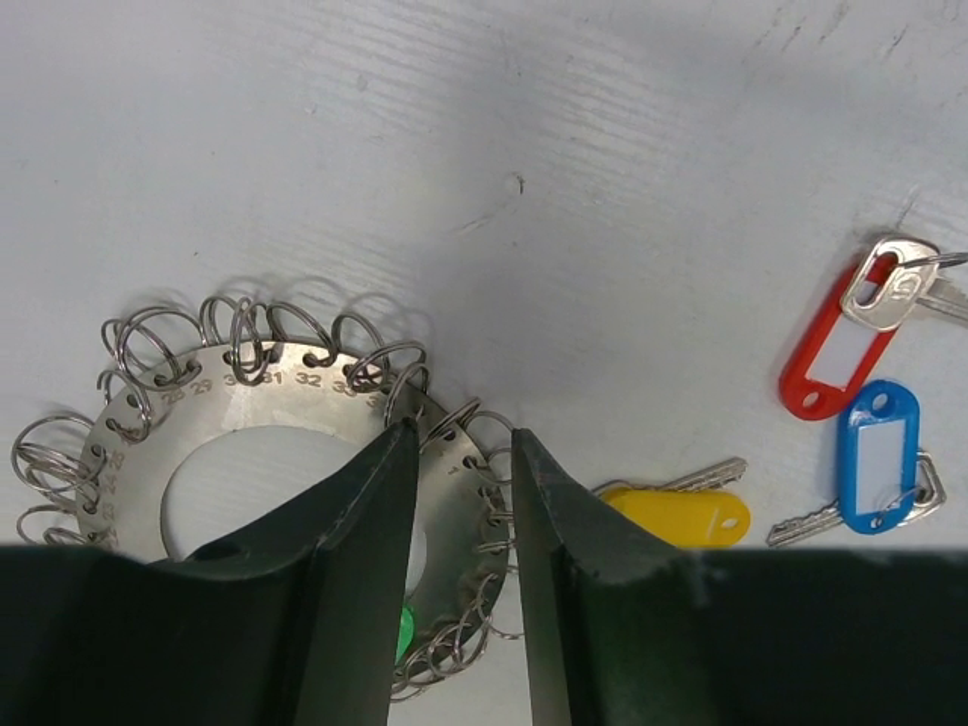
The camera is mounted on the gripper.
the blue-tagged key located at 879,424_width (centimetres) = 2
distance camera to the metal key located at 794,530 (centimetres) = 19
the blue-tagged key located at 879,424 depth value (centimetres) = 17
